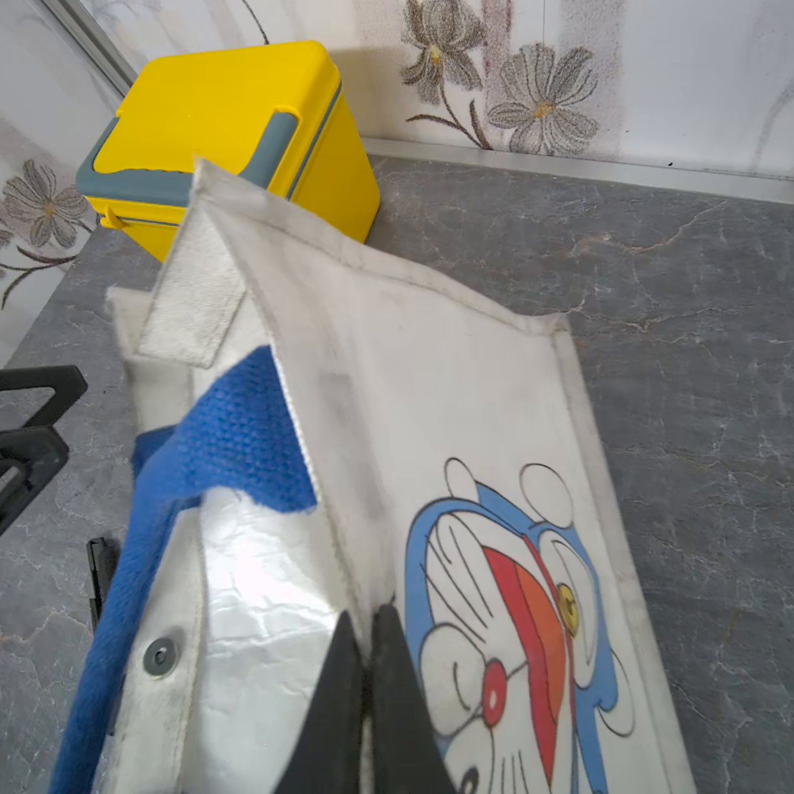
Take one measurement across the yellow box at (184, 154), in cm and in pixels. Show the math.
Actual size ~ 24.3 cm
Endpoints: (82, 164), (359, 139)
Size in the image = sqrt((359 - 82)**2 + (164 - 139)**2) = 278 px
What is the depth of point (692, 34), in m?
0.31
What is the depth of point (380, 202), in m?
0.46
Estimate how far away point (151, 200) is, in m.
0.35
